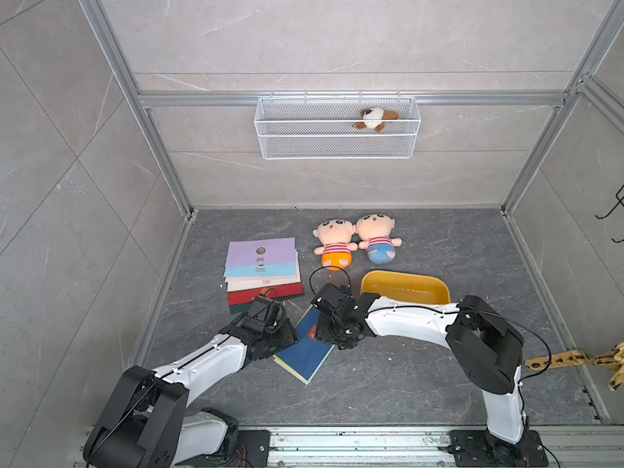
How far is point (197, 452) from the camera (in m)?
0.574
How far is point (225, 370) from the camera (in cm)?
57.2
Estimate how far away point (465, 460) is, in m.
0.735
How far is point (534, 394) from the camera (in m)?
0.828
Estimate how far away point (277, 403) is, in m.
0.814
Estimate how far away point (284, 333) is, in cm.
81.4
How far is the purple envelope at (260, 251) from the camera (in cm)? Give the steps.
Opposite edges: (225, 253), (294, 249)
Real size ≈ 22.5 cm
Size in the image = √((294 - 225)² + (253 - 249)²) = 69 px
Focal length ≈ 340 px
Depth = focal length · real size / size in the image = 340 · 22.5 / 69 = 110.9 cm
